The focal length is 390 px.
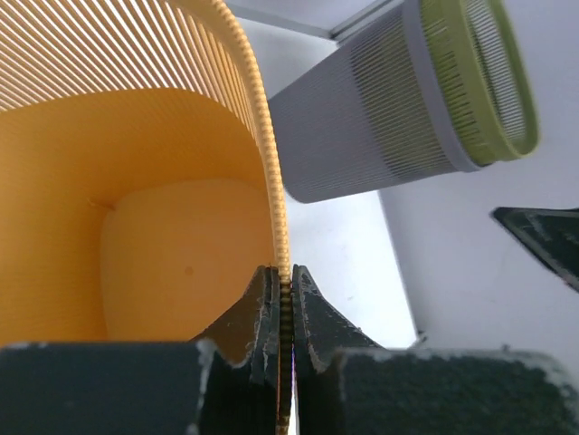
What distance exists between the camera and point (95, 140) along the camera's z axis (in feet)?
0.800

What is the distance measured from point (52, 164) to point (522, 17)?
800mm

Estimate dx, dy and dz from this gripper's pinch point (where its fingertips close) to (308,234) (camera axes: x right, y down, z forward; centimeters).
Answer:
(3.5, 0.9, 55.1)

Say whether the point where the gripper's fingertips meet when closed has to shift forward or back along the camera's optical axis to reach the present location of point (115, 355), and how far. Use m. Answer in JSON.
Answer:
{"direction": "back", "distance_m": 0.115}

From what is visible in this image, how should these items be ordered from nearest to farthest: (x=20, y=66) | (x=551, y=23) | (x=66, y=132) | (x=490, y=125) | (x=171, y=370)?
(x=171, y=370) < (x=20, y=66) < (x=66, y=132) < (x=490, y=125) < (x=551, y=23)

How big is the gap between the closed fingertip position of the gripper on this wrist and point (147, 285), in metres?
0.143

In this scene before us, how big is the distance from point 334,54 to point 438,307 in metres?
0.627

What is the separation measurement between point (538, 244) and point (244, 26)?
1.905ft

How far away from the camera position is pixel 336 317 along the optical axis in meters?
0.092

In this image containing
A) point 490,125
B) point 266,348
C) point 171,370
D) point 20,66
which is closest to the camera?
point 171,370

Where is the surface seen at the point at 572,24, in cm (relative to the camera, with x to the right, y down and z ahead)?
(47.4, -32.5, 66.5)

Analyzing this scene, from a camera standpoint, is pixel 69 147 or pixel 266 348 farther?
pixel 69 147

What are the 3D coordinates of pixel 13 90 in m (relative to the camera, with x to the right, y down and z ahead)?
(-0.147, -0.067, 0.210)

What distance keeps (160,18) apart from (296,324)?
0.155m

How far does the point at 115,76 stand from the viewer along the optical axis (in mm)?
208

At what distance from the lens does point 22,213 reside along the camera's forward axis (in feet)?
0.782

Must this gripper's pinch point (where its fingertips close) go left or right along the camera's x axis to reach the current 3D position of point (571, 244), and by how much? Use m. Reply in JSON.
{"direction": "right", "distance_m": 0.223}

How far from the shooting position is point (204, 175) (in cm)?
25.7

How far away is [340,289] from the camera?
2.409 ft

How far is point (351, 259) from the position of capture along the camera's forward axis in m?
0.777

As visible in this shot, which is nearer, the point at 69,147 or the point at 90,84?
the point at 90,84

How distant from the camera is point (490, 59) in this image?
2.047 ft

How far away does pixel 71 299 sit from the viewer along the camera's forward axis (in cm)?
25.0

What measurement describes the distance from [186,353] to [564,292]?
88.7cm

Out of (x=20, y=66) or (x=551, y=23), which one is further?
(x=551, y=23)

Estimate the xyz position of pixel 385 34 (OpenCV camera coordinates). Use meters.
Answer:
(0.118, -0.222, 0.488)

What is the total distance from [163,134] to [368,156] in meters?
0.361
